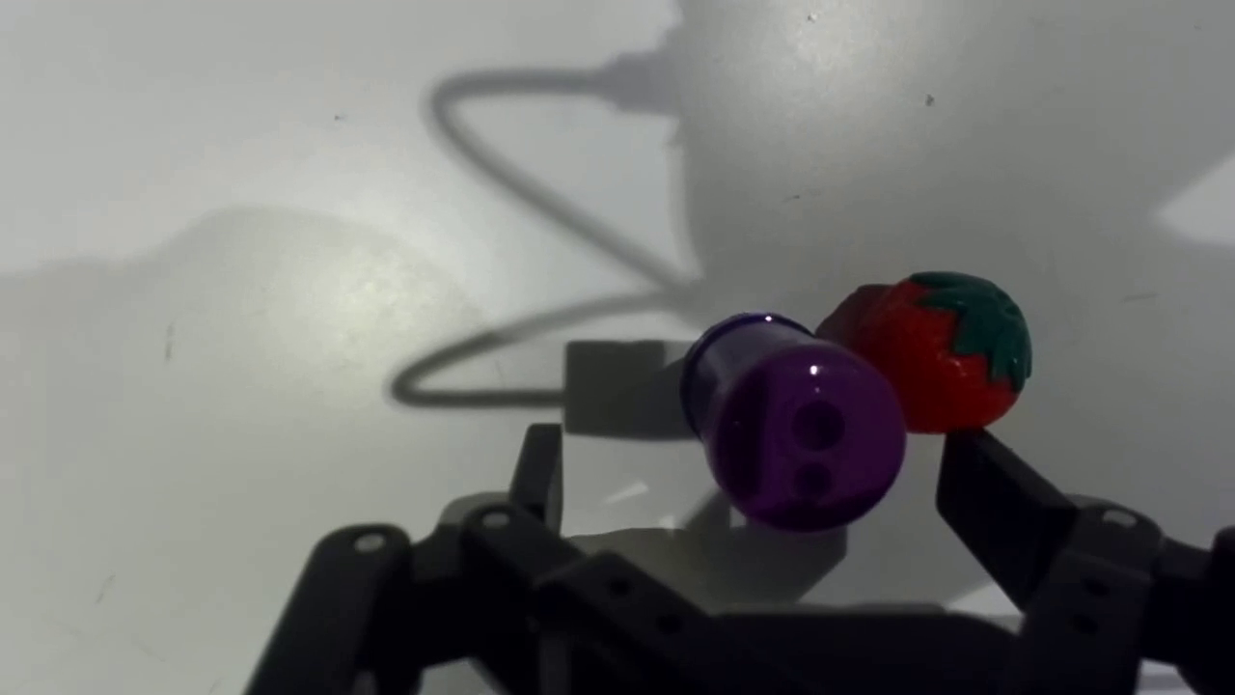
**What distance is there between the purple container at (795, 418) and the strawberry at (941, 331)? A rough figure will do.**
Around 5 cm.

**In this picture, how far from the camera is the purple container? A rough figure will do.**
Around 16 cm.

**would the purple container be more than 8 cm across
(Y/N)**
N.

